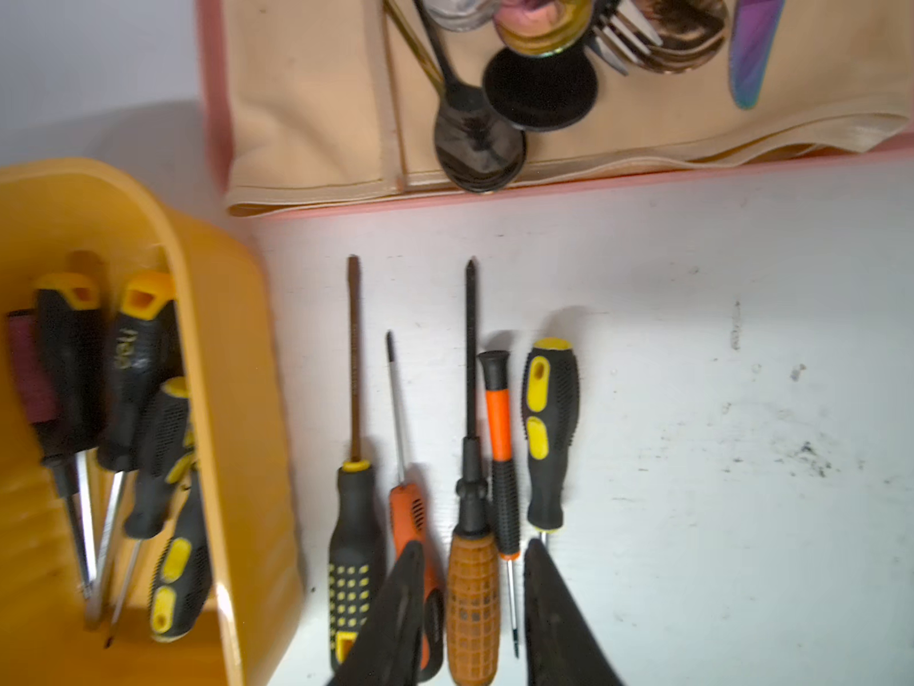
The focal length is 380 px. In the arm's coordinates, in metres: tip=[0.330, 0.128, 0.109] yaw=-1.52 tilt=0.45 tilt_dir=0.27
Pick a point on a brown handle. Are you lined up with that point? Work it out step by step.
Brown handle: at (473, 587)
Where the gripper would land: (488, 447)
Offset right in the image ≈ -0.006 m
Offset up in the image ≈ -0.058 m
Image right, in the arm's axes = (cos(yaw), sin(yaw)) = (cos(-1.52), sin(-1.52)) = (0.051, -0.999)
Image up, in the arm's axes = (-sin(yaw), cos(yaw)) = (0.999, 0.051)
Move = offset right · image right + offset up · image up = -0.006 · (0.051, -0.999) + (-0.058) · (0.999, 0.051) = (-0.058, 0.003) m
Target = tip + move = (0.330, 0.128) + (-0.058, 0.003) = (0.272, 0.131) m
Distance to move = √((-0.058)² + 0.003²) = 0.058 m
Lined up (within 0.02 m)? 0.058 ≥ 0.02, so no
